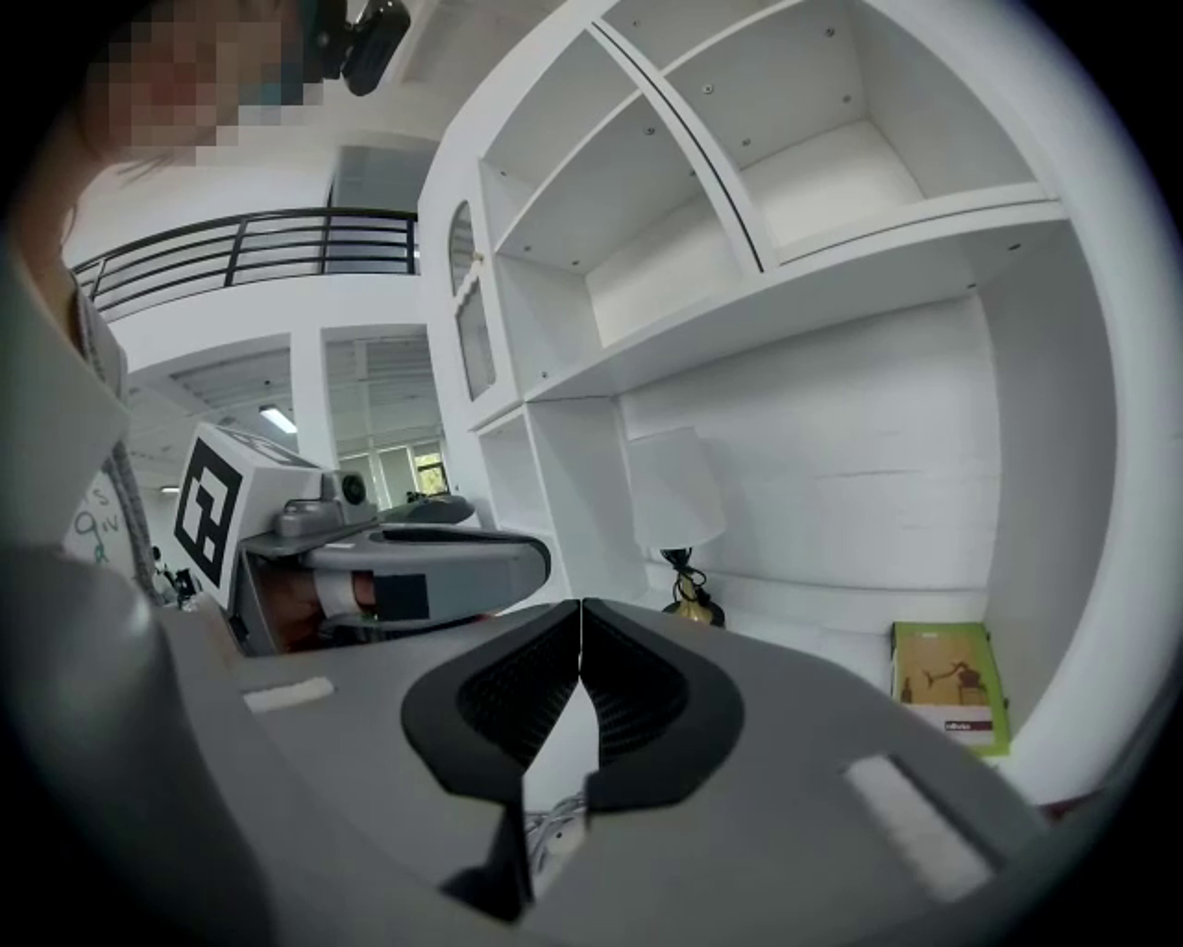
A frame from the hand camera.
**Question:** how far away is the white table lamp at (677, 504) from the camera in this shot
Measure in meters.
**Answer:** 0.403 m

